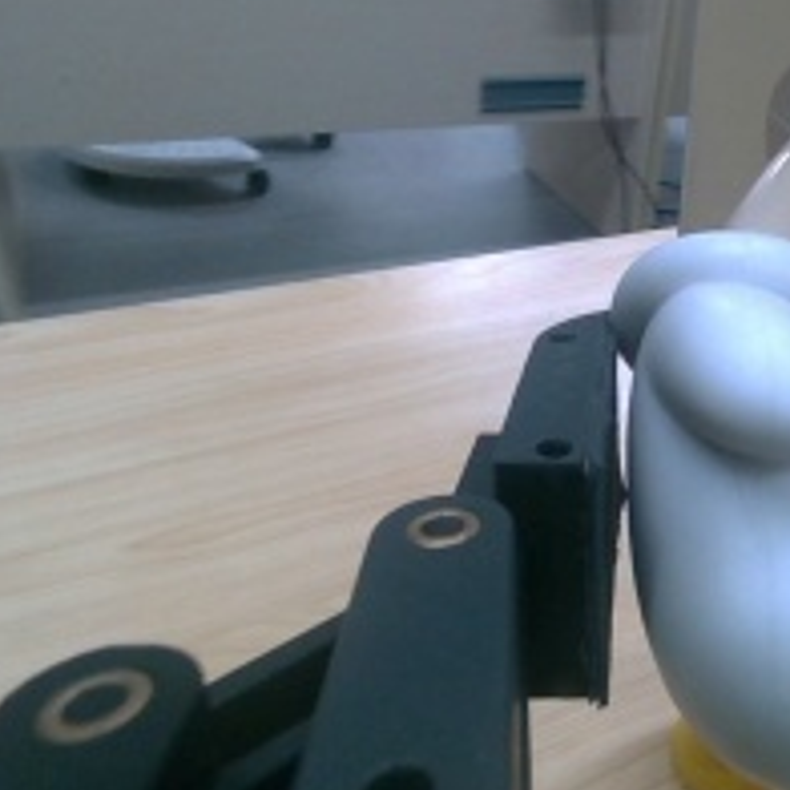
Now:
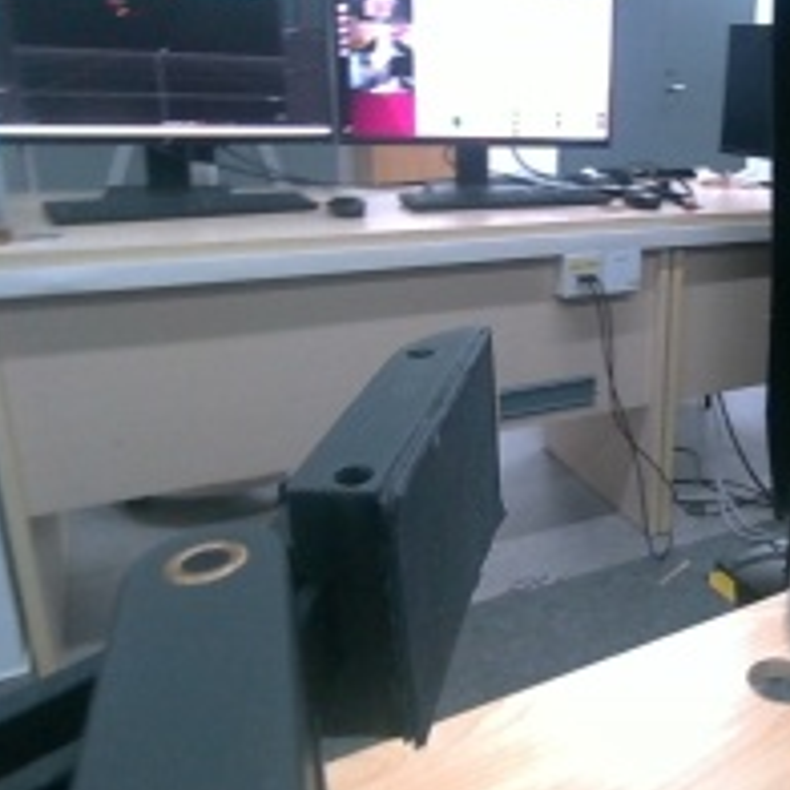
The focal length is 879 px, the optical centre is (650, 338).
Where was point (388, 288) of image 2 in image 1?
out of view
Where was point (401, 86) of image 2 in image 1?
out of view
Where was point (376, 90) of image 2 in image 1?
out of view
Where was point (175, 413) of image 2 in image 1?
[127, 54]
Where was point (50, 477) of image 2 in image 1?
out of view
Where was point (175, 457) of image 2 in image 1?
[130, 106]
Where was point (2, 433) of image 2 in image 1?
out of view
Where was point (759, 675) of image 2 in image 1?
hidden
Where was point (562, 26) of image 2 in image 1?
out of view
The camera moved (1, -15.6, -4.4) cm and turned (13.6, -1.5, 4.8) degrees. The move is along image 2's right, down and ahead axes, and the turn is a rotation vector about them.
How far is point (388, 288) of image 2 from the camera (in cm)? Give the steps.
Match in image 1: out of view, so can't triangulate
Depth by eye ≈ 148.5 cm
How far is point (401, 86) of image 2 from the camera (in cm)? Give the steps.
Match in image 1: out of view, so can't triangulate
Depth by eye ≈ 174.5 cm
